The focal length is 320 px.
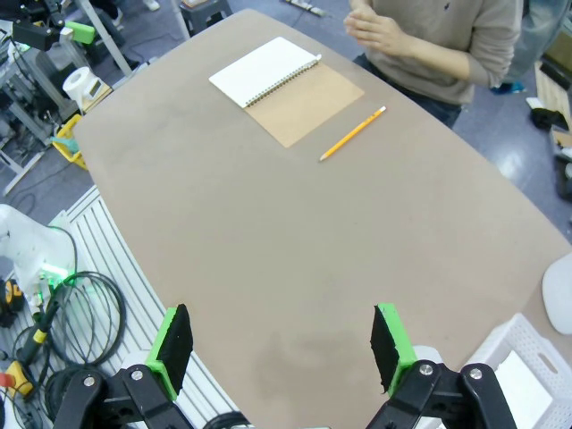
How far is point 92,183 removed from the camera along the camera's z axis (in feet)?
5.602

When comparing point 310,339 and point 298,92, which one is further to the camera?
point 298,92

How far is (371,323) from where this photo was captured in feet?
1.451

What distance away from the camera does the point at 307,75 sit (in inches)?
25.52

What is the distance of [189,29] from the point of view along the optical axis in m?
1.871

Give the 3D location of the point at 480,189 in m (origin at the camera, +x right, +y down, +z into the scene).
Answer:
(0.340, -0.057, 0.500)

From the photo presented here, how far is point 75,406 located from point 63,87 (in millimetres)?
2115

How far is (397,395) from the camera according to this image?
78 mm

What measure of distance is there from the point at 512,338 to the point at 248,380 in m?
0.398

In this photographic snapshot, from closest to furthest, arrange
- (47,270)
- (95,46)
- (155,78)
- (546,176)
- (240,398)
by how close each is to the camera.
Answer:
1. (240,398)
2. (47,270)
3. (155,78)
4. (546,176)
5. (95,46)

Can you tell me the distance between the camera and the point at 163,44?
222.1cm

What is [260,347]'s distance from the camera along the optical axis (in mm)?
448

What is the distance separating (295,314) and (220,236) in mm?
176

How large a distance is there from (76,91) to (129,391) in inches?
79.40

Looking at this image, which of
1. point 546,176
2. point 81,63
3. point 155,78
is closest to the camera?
point 155,78

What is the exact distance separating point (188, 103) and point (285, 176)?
0.299 meters

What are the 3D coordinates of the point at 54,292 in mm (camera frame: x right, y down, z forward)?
(-560, 170, 632)

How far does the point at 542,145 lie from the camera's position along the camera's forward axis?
1.512 m

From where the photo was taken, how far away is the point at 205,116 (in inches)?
24.96

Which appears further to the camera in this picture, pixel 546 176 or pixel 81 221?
pixel 546 176

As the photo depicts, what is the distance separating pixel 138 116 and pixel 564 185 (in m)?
2.078

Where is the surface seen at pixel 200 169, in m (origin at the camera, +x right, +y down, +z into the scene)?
(-0.159, -0.098, 0.582)

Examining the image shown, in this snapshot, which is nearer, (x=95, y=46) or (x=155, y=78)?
(x=155, y=78)
